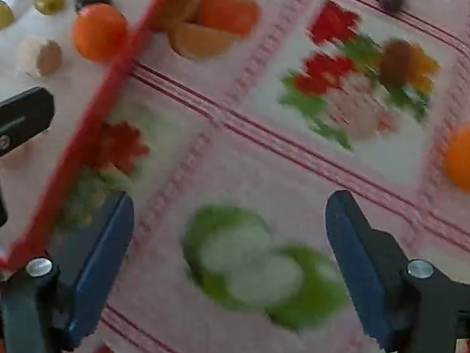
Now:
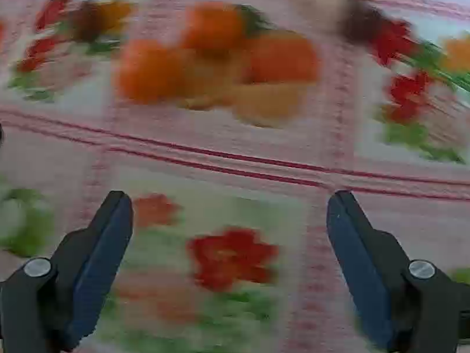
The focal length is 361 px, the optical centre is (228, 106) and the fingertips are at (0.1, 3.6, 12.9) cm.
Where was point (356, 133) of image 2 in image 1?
out of view
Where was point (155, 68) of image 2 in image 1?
out of view
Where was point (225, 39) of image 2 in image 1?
out of view
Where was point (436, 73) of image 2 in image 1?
out of view
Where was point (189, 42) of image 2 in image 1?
out of view
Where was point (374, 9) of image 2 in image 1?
out of view
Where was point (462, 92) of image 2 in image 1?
out of view
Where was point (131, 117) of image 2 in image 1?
[441, 197]
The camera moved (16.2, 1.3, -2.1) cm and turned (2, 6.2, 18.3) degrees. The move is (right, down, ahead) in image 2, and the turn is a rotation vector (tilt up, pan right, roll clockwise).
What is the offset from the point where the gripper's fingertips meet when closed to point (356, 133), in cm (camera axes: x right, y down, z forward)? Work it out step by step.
Same point in image 1: out of view, so can't triangulate
Depth: about 17.8 cm
Right of the camera: about 6.7 cm
Down from the camera: about 1.4 cm
From the fingertips = (right, down, depth) - fingertips = (6.7, 1.4, 17.8) - (0.1, 3.6, 12.9) = (6.6, -2.2, 4.9) cm
Between the fingers? no
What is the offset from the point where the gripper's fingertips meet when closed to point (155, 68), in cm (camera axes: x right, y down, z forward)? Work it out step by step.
Same point in image 1: out of view, so can't triangulate
Depth: about 18.1 cm
Right of the camera = (x - centre x) * depth / focal length = (155 - 228) * 18.1 / 361 = -3.7 cm
Down from the camera = (y - centre y) * depth / focal length = (68 - 106) * 18.1 / 361 = -1.9 cm
From the fingertips = (right, down, depth) - fingertips = (-3.7, -1.9, 18.1) - (0.1, 3.6, 12.9) = (-3.8, -5.5, 5.2) cm
Between the fingers? no
